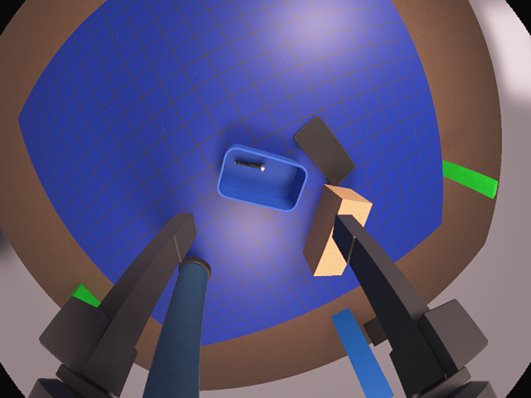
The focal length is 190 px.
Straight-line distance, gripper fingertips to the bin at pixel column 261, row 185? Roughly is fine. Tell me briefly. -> About 282 mm from the bin.
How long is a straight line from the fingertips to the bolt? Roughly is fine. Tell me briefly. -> Distance is 262 mm.
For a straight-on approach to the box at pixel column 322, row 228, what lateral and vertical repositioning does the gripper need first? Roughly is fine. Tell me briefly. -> The move is 128 mm right and 139 mm down.
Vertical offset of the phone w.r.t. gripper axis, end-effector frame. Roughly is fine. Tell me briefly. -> 28 mm up.
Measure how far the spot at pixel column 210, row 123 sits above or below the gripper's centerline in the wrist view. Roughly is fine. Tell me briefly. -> Target offset 84 mm up.
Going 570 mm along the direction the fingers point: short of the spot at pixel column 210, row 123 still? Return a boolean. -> false
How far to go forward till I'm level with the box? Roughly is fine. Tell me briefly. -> Approximately 245 mm.
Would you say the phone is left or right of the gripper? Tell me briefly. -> That's right.
